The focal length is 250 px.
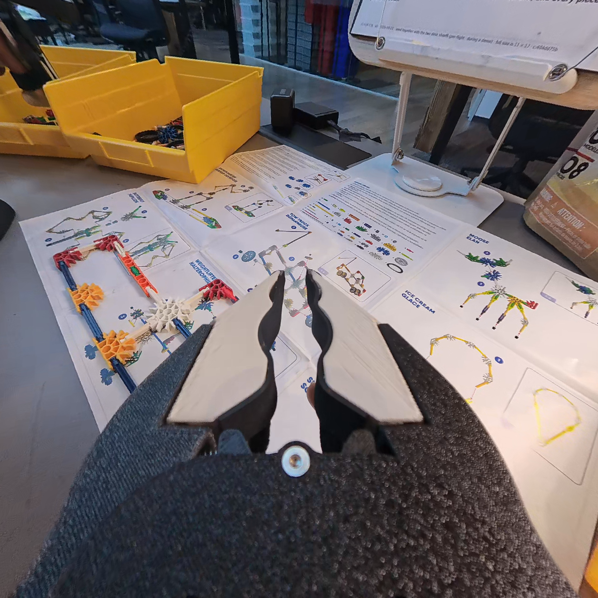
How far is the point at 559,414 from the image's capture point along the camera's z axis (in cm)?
18.8

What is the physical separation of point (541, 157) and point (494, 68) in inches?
68.40

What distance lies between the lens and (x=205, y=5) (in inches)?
170.86

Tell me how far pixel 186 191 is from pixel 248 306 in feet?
1.15

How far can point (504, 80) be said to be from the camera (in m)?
0.25

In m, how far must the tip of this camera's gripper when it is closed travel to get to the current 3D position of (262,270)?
0.14

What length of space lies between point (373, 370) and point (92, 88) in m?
0.58

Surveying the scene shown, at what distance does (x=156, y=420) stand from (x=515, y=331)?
0.29 m

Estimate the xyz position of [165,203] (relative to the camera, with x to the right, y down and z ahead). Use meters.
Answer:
(-0.188, -0.134, 0.353)

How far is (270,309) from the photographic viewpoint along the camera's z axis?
10.2cm

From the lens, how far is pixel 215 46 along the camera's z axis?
4353 mm

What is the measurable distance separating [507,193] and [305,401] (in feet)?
1.57

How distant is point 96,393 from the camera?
189 millimetres

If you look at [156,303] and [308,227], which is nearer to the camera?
[156,303]

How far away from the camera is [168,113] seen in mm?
532

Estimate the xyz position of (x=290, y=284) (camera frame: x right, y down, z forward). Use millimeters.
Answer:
(-9, -15, 268)

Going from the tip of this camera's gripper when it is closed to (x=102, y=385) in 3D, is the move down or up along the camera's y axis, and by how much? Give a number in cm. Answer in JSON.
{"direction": "down", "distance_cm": 8.1}

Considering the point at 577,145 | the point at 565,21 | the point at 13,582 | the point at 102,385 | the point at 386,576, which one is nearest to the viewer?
the point at 386,576

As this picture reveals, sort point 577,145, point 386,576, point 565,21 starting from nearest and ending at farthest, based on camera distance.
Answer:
point 386,576 → point 565,21 → point 577,145

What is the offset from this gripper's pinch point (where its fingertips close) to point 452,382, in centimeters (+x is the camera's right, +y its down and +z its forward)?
(12.4, 8.2, 5.0)

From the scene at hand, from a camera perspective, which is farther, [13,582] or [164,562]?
[13,582]

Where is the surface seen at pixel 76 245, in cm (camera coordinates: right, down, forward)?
(-26.0, -6.2, 29.3)

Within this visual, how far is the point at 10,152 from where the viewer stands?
415 mm

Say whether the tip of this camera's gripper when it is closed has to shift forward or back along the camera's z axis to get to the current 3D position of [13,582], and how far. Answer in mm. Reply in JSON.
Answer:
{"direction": "back", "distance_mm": 24}

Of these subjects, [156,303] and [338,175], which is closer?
[156,303]

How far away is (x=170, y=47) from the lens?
3.13 m

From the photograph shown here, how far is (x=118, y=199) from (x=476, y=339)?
1.546 feet
